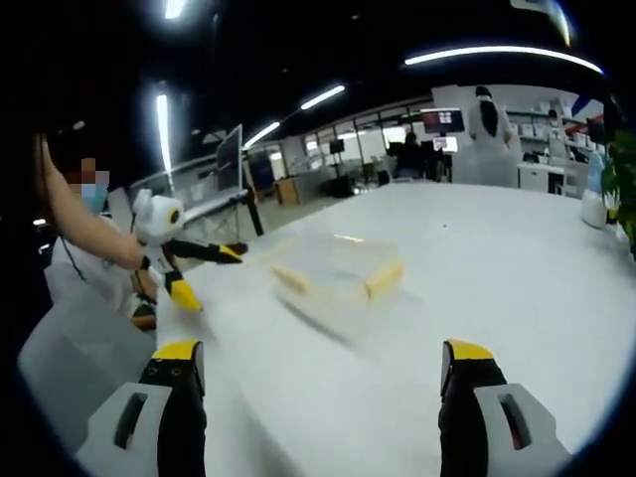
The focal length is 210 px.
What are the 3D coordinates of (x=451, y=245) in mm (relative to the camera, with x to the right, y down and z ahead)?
(245, 2, 342)

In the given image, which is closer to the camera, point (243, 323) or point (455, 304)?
point (455, 304)

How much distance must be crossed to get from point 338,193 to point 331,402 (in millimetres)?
4791

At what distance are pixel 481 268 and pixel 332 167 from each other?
4.96 meters

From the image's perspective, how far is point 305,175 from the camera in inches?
182.12

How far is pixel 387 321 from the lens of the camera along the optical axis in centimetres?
22.6

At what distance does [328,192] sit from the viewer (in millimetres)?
4828

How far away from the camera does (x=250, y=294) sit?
1.139ft

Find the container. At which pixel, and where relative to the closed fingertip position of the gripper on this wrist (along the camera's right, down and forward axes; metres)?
(337, 265), offset (0.018, -0.018, 0.252)

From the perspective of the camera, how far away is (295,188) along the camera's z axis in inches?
181.38

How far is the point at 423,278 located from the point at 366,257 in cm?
12.4

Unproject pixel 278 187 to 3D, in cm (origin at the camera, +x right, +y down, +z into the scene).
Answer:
(-100.4, -137.1, 481.1)

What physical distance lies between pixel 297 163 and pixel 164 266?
17.322 feet

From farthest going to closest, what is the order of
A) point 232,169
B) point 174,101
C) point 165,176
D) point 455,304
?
point 165,176
point 174,101
point 232,169
point 455,304

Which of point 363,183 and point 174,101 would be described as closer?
point 174,101

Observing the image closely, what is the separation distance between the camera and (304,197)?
472.6 cm

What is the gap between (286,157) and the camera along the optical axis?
5.09 meters

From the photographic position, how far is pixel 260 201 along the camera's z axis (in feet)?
17.04
